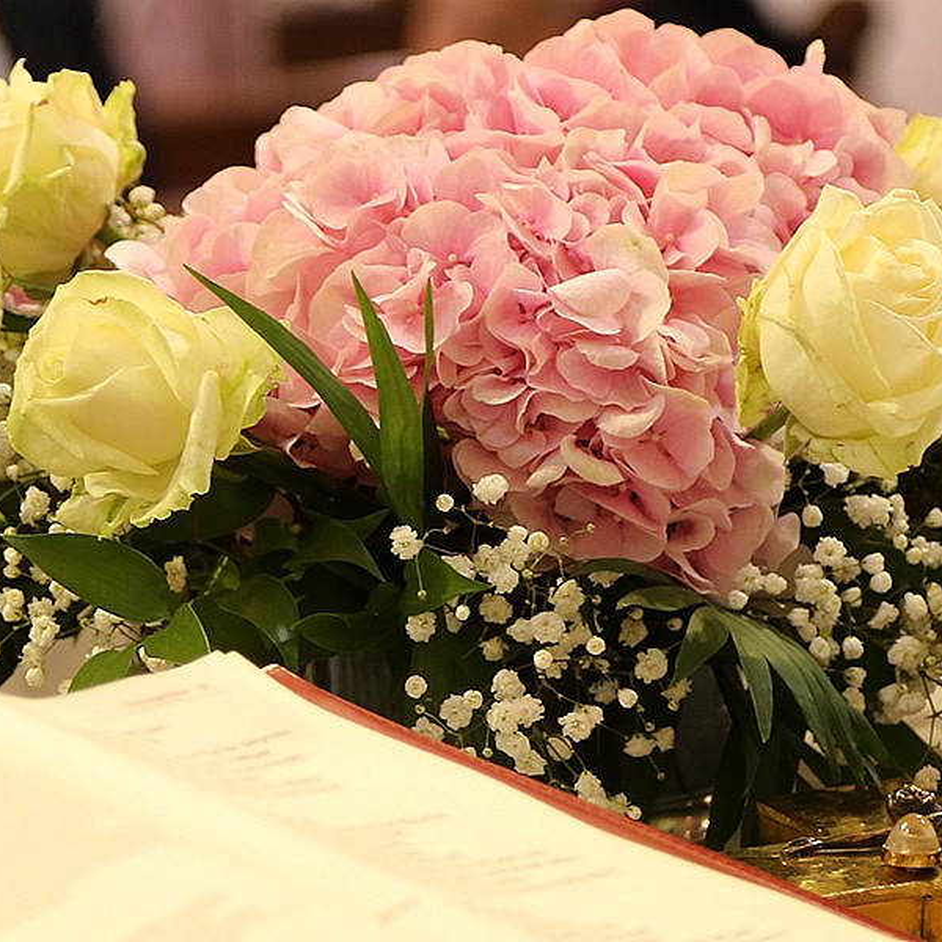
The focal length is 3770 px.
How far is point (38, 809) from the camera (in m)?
0.771
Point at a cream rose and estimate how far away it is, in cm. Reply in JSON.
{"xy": [867, 330], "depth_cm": 98.8}
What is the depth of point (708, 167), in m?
1.067
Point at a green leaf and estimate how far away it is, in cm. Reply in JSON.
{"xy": [317, 385], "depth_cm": 102.6}
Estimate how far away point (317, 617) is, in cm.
104.6
